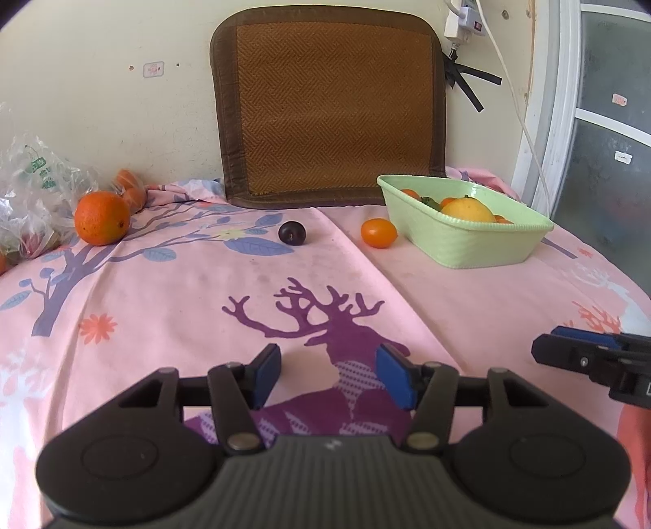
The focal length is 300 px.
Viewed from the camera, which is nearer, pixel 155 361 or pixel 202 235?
pixel 155 361

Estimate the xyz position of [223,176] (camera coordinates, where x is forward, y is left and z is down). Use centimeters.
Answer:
(44.5, 17.6, -16.5)

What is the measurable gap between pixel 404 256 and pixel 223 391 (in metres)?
0.234

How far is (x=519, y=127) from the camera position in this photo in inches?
21.67

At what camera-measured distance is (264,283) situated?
0.762 feet

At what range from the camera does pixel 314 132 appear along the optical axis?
0.435m

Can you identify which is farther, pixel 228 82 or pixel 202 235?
pixel 228 82

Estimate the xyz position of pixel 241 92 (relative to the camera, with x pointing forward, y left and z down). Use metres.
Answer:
(0.375, 0.137, -0.278)

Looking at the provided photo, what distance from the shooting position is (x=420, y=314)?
0.691 ft

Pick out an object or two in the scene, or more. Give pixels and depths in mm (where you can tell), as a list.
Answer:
- crumpled clear plastic bag (32, 203)
- small orange tomato-like fruit (378, 232): 287 mm
- pink cloth (162, 325): 180 mm
- green basket (460, 239): 246 mm
- dark plum (291, 232): 283 mm
- cream wall (101, 101): 305 mm

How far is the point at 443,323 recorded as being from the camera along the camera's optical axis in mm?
205

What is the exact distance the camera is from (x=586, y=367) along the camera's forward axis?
12.4 centimetres

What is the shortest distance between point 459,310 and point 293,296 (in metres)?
0.127

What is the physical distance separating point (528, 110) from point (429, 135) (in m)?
0.322

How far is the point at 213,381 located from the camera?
8.7cm

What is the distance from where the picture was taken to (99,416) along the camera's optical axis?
55 millimetres

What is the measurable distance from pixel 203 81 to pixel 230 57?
55 mm

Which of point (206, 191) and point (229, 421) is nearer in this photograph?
point (229, 421)
